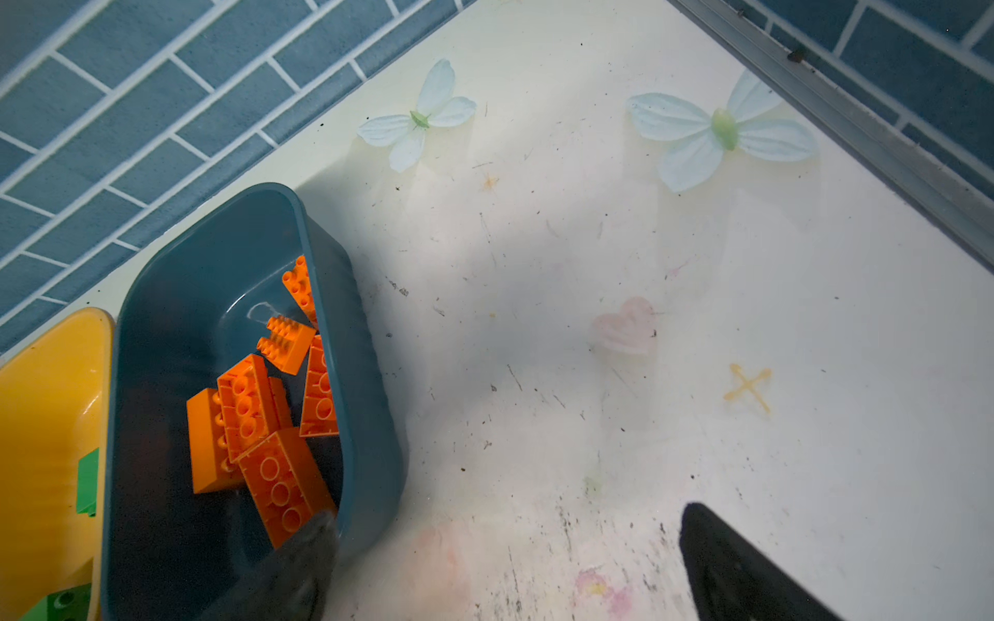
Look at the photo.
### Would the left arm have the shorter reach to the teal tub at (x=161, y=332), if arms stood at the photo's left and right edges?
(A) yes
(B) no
A

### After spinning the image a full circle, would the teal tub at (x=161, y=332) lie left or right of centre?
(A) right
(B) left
B

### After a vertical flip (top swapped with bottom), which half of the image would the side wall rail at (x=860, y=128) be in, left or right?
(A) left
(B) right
B

